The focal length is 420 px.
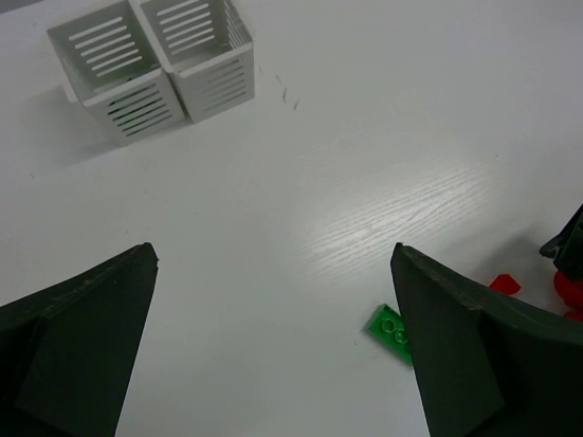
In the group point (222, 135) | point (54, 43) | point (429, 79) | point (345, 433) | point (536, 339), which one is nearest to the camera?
point (536, 339)

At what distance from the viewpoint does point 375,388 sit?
0.41 m

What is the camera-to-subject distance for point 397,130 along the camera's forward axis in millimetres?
462

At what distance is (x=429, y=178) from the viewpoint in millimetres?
453

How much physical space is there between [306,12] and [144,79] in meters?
0.24

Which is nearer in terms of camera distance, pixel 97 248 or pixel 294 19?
pixel 97 248

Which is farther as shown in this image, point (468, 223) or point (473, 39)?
point (473, 39)

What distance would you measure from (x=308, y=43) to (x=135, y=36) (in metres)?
0.19

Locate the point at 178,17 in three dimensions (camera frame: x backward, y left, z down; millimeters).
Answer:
(-389, 109, -193)

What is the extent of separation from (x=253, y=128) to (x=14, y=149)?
9.86 inches

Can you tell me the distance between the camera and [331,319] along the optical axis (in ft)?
1.37

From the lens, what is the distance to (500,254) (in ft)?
1.45

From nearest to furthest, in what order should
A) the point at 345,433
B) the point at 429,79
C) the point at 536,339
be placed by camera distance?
1. the point at 536,339
2. the point at 345,433
3. the point at 429,79

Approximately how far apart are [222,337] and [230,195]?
14.2 cm

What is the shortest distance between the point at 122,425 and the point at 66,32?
35.7 centimetres

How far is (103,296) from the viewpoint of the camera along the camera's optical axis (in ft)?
0.36

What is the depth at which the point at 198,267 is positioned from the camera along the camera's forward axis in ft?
1.37

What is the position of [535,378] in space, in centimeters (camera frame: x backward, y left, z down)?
(-6.4, -3.8, 2.5)

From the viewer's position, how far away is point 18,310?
89 millimetres

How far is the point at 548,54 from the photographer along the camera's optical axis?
19.51 inches

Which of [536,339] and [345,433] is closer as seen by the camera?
[536,339]

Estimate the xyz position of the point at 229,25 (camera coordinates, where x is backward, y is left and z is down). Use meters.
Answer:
(-0.409, 0.063, -0.194)

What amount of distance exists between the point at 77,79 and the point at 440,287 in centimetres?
38.5
